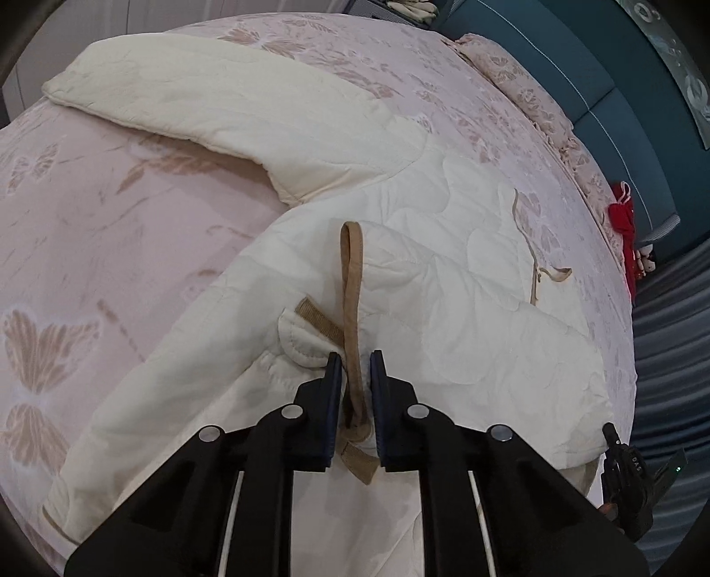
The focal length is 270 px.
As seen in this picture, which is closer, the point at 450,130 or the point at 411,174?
the point at 411,174

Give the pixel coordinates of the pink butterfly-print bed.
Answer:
(89, 249)

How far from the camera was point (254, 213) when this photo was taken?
0.179m

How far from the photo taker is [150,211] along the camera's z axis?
0.141 metres

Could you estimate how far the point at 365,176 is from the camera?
0.633 feet

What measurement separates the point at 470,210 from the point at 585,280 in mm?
482

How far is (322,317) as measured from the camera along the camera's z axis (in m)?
0.143

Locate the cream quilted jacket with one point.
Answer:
[444, 320]

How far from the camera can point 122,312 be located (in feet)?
0.385

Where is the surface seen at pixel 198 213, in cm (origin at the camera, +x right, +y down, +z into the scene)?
(-10.6, -5.1, 15.9)

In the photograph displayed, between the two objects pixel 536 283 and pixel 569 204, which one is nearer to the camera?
pixel 536 283

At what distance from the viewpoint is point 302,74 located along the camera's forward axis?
0.211 m

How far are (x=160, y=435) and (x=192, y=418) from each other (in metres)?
0.019

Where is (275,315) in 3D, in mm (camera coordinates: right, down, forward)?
(-40, 14, 135)

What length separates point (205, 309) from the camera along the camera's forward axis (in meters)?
0.118

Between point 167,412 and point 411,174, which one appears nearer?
point 167,412

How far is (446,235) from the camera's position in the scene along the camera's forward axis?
0.736ft

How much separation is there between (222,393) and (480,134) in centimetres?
56.4

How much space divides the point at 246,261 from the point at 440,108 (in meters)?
0.445
